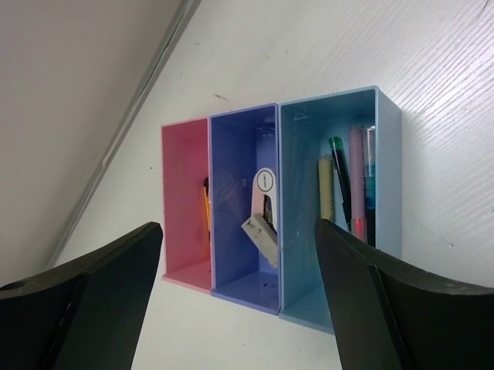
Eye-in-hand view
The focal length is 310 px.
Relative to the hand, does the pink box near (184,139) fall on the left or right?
left
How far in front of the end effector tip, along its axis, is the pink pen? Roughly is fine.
0.08 m
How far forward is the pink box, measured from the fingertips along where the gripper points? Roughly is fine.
0.18 m
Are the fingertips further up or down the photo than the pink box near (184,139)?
down
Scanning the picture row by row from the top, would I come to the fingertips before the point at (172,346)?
yes
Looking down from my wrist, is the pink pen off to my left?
no
